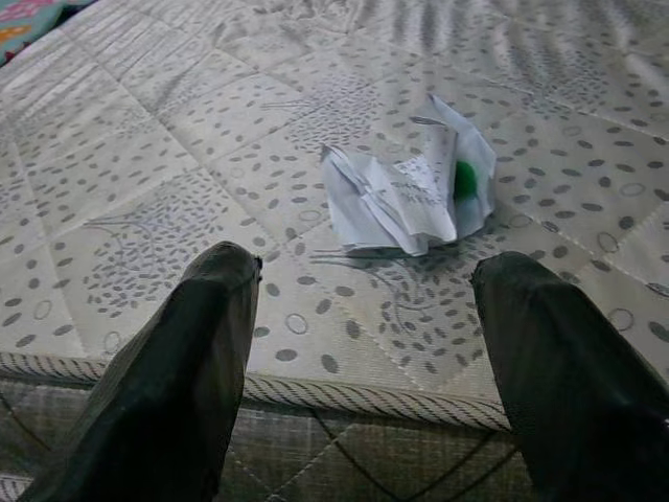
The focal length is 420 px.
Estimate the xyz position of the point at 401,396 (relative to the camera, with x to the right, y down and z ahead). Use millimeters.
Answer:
(22, 53, 151)

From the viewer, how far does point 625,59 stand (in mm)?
298

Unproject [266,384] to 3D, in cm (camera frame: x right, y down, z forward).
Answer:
(-2.8, 5.2, 16.0)

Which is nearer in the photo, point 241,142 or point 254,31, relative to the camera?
point 241,142

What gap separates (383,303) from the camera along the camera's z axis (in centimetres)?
18.1

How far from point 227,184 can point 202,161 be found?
37 mm

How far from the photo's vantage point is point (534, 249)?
190 mm

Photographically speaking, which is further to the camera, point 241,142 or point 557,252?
point 241,142

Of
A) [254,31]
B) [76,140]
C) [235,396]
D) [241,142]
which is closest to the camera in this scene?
[235,396]

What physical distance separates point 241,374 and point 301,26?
427mm

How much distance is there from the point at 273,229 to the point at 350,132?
0.096 meters

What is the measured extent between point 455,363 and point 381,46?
30.2cm

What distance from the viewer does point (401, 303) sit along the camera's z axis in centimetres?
17.9

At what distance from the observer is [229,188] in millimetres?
253

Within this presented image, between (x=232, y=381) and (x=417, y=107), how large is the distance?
249mm

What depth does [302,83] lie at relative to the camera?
339mm

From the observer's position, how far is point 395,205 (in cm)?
18.8

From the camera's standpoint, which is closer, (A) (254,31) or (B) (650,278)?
(B) (650,278)

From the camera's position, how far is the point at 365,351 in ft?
0.545

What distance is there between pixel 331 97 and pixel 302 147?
0.214 feet

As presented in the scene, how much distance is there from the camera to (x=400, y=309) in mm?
177

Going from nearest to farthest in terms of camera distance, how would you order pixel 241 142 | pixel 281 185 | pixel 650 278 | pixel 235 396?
pixel 235 396 → pixel 650 278 → pixel 281 185 → pixel 241 142

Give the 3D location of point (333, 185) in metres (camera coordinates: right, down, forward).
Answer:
(-0.003, -0.031, 0.207)
